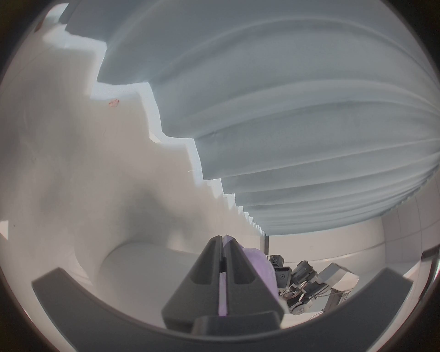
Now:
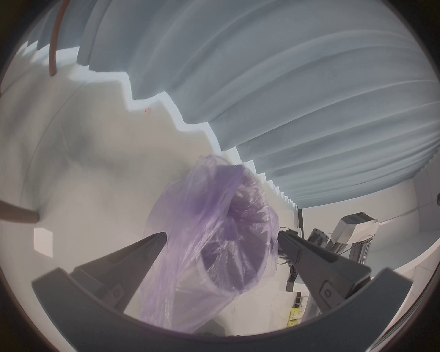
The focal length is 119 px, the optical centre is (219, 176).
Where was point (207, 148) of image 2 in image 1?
[185, 173]
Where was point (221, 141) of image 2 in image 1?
[205, 166]
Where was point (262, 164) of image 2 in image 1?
[244, 198]
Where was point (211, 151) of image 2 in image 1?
[190, 176]
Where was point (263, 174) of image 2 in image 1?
[241, 207]
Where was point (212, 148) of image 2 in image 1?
[192, 173]
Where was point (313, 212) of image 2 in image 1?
[279, 240]
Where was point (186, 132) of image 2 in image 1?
[162, 145]
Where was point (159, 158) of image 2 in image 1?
[112, 183]
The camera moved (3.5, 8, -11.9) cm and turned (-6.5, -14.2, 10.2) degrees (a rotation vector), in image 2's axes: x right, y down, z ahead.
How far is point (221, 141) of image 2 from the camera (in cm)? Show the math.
Match in image 1: (205, 166)
Lens distortion: small
With the camera's turn undone = (205, 166) rotated by (6.5, 14.2, -10.2) degrees = (232, 152)
Parallax in x = 232 - 221 = 11 px
Pixels from centre = 232 - 219 = 13 px
Depth = (focal length · move right - pixels from centre · move ahead) / parallax = (119 · 3.5 - 13 · (-11.9)) / 11 = (416.5 - (-154.7)) / 11 = 571.2 / 11 = 51.9 cm
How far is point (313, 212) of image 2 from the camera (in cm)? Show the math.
Match in image 1: (279, 240)
Lens distortion: too large to triangulate
Depth by eye ≈ 184.7 cm
